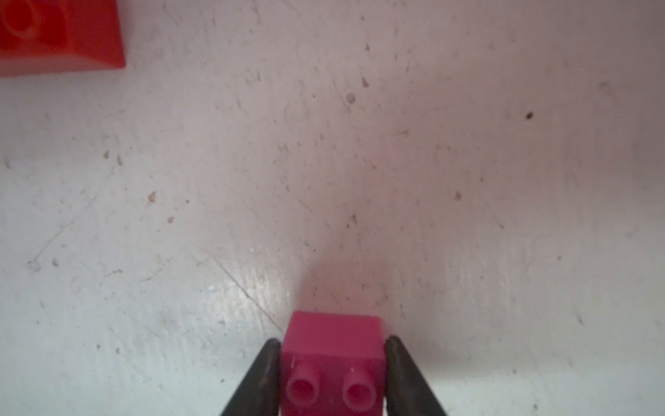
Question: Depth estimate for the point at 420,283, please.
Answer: 109 mm.

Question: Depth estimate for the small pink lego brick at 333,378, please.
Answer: 86 mm.

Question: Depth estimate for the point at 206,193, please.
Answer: 105 mm.

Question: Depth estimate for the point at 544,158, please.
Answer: 95 mm.

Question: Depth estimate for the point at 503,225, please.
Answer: 101 mm.

